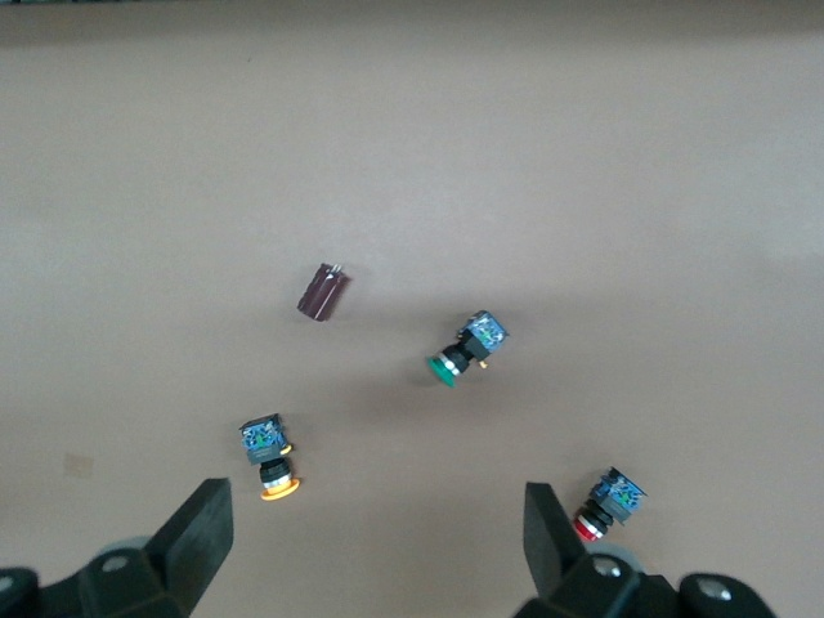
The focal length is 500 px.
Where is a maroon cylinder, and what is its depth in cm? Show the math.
Location: (318, 301)
Endpoints: (309, 317), (339, 266)
Span in pixels = √((339 - 309)² + (317 - 266)²) = 59 px
Physical span ≈ 5.8 cm
Distance = focal length · physical span / span in pixels = 500 · 5.8 / 59 = 49.2 cm
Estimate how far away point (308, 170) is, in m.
0.489
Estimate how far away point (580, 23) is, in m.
0.478
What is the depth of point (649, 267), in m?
0.502
